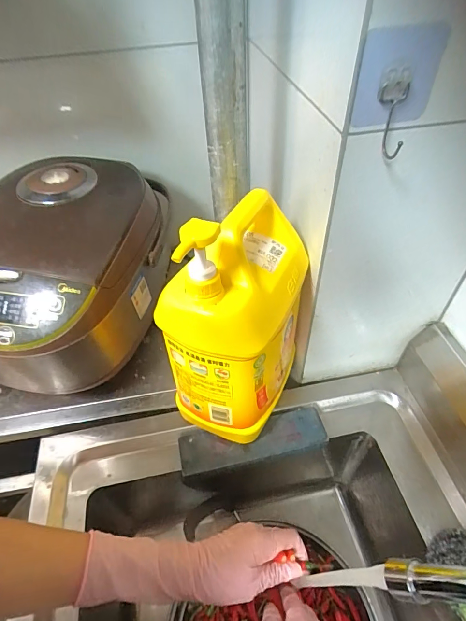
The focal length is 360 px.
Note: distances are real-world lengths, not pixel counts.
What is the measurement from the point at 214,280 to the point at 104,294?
0.184 metres

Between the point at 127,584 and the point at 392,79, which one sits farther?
the point at 127,584

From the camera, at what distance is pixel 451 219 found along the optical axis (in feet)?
1.273

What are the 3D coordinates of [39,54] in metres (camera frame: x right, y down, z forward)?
(-0.277, -0.368, 0.520)

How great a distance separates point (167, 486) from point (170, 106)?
28.84 inches

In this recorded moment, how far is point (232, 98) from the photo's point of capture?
364mm

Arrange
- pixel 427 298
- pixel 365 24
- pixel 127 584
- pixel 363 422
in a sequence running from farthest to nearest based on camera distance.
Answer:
pixel 363 422 > pixel 427 298 > pixel 127 584 > pixel 365 24

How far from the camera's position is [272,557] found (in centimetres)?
35.8

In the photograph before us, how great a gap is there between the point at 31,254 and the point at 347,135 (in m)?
0.370

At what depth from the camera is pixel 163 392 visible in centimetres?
56.3

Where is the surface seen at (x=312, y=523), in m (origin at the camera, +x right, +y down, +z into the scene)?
(0.148, 0.395, 0.671)

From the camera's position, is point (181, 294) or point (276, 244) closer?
point (181, 294)

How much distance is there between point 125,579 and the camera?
314 mm

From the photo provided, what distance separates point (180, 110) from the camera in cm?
77.6

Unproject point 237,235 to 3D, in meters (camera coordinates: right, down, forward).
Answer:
(0.004, -0.072, 0.349)

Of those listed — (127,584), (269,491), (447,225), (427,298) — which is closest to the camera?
(127,584)

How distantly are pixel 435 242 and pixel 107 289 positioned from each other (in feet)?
1.267

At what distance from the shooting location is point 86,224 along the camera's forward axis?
1.544ft

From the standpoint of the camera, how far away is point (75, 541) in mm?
314

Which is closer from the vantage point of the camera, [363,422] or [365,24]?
[365,24]

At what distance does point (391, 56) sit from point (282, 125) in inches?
9.08

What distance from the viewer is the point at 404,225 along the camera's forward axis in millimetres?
386

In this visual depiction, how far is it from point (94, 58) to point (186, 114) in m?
0.288
